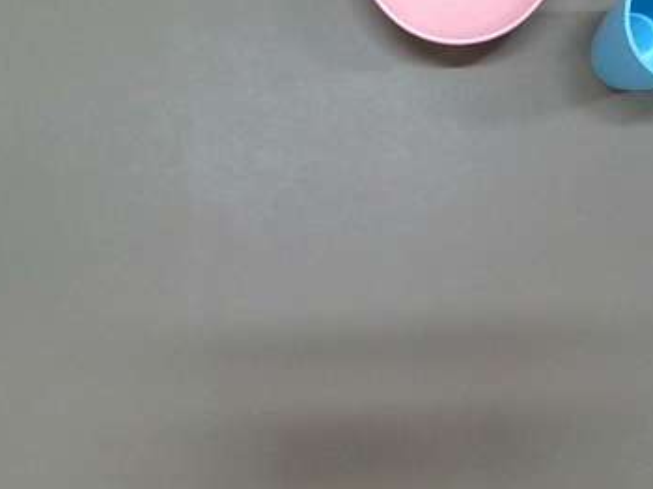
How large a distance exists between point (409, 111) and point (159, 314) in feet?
0.802

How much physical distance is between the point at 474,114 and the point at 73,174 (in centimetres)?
30.5

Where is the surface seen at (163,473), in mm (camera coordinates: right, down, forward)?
(-130, 182, 563)

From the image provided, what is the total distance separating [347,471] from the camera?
558 mm

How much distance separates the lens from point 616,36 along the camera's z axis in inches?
18.11

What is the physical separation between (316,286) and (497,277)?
13.8cm

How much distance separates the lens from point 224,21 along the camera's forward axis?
546 millimetres

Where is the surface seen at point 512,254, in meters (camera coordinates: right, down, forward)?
(0.141, 0.008, 0.546)

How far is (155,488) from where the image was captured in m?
0.564

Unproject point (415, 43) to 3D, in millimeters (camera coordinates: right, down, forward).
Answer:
(65, -147, 542)

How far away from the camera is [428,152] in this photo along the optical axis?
54.5 cm

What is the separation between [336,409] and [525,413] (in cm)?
14.7

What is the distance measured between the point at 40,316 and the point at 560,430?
0.415 m

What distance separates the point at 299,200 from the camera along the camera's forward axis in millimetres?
550

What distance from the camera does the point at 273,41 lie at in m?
0.545

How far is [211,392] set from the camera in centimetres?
55.9

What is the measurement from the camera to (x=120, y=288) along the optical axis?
0.557 meters

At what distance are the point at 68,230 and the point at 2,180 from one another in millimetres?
62
